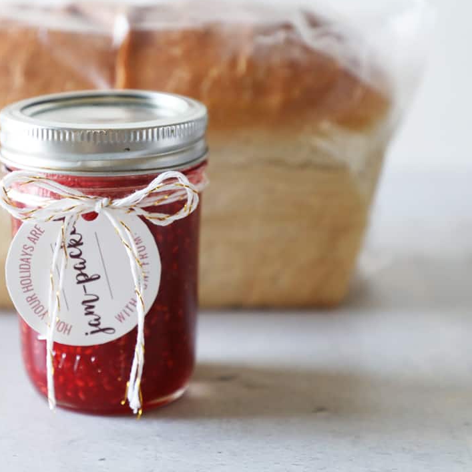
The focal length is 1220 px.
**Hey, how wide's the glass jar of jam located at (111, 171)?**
Roughly 63mm.

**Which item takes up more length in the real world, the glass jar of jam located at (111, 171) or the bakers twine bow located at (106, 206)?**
It's the glass jar of jam.

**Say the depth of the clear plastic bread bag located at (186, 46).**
It's about 494mm away.

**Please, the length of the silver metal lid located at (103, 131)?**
67mm or so.

